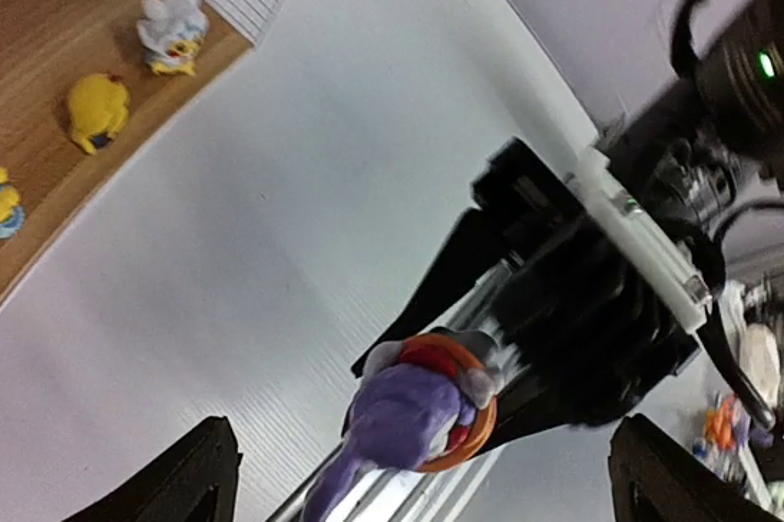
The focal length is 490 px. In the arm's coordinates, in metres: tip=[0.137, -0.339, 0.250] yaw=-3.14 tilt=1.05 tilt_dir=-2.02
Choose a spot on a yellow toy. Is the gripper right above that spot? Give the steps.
Yellow toy: at (98, 99)
Where the gripper would land: (350, 442)
Gap right in the image ≈ -0.103 m
Gap up in the image ≈ 0.160 m
Image right, in the arm's axes = (cos(yaw), sin(yaw)) = (cos(-3.14), sin(-3.14)) = (-1.000, -0.002)
Image up, in the arm's axes = (-sin(yaw), cos(yaw)) = (0.002, -1.000)
Move = gap right × image right + gap up × image up = -0.103 × (-1.000, -0.002) + 0.160 × (0.002, -1.000) = (0.103, -0.160) m
Target = tip + move = (0.137, -0.339) + (0.103, -0.160) = (0.240, -0.499) m
Length of the move = √(0.103² + (-0.160)²) = 0.190 m
Lined up (within 0.02 m)? 0.190 ≥ 0.02, so no
